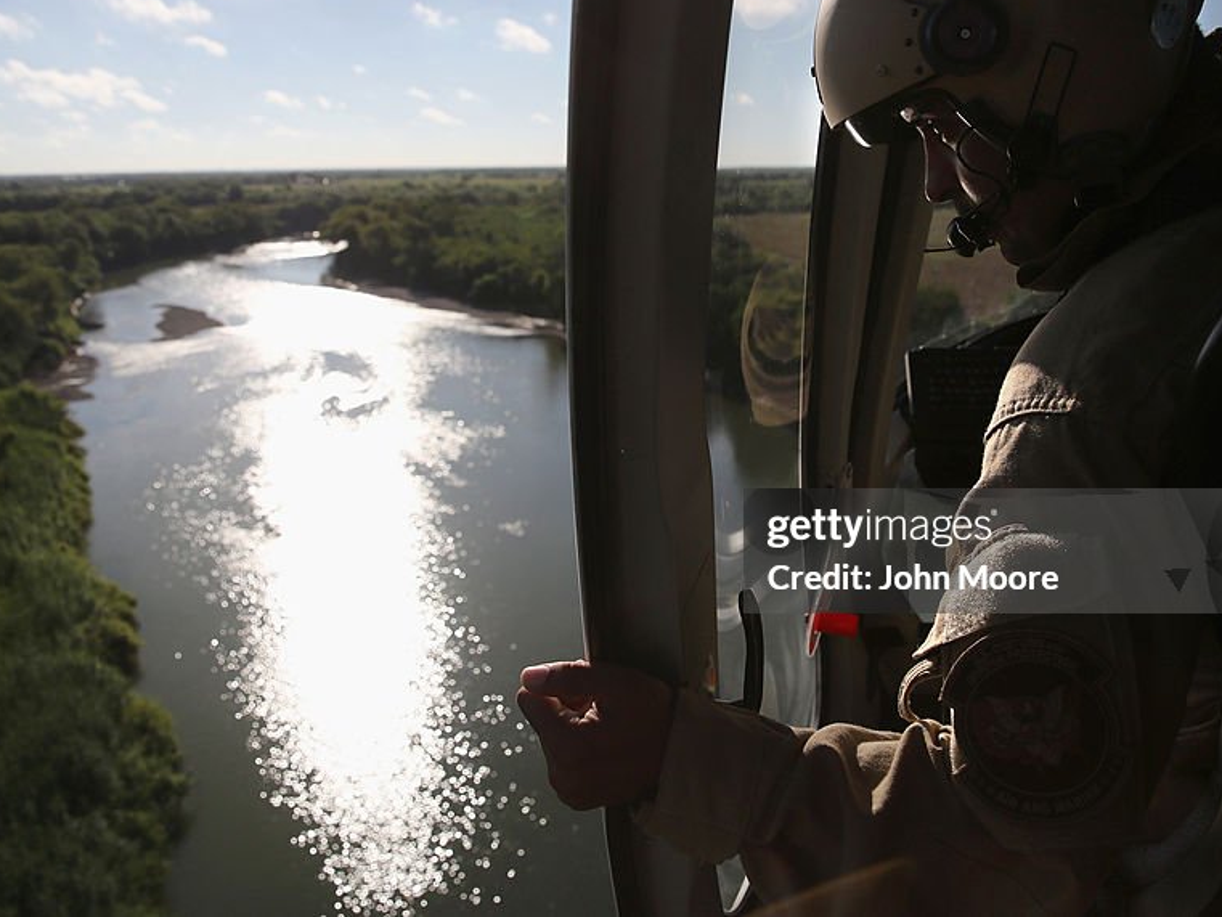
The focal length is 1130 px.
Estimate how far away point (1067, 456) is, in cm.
61.5
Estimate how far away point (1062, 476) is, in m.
0.613
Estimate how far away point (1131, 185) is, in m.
0.738
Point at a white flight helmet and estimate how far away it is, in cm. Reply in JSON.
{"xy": [1018, 8], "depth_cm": 74.1}
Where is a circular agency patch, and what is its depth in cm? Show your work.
Position in the image: (1036, 723)
Edge pixels: (985, 636), (1087, 810)
Size in the image = sqrt((1087 - 985)^2 + (810 - 636)^2) = 202 px
Physical size ≈ 10.8 cm
Depth = focal length * physical size / size in the image = 1130 * 10.8 / 202 = 60.4 cm
